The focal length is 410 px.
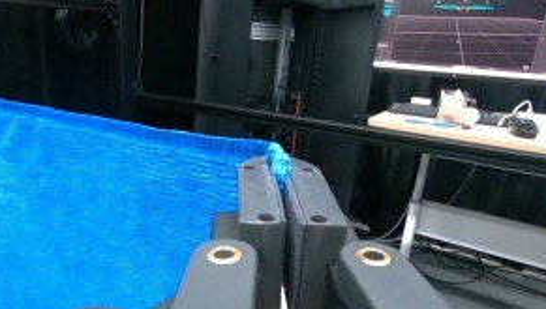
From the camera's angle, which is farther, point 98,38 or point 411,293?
point 98,38

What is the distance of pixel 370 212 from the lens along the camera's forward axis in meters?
2.123

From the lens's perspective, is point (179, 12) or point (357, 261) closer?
point (357, 261)

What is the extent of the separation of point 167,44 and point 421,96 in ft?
3.770

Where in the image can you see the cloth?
[14,235]

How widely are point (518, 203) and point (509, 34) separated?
783mm

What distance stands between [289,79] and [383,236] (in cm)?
92.5

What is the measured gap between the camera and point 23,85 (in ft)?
4.056

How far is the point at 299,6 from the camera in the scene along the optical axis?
1.958m

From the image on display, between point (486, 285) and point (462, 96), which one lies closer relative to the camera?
point (462, 96)

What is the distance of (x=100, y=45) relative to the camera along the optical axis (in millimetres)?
1450

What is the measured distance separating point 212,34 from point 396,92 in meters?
0.903

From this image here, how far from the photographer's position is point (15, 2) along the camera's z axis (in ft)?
3.636

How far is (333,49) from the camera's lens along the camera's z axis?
1.862 meters

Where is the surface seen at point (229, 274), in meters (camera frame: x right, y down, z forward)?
(-0.007, 0.020, 0.065)

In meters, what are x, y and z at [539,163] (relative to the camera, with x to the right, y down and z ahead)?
(0.592, 0.023, 0.954)

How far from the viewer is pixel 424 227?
1.648m

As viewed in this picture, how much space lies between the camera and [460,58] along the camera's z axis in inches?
58.10
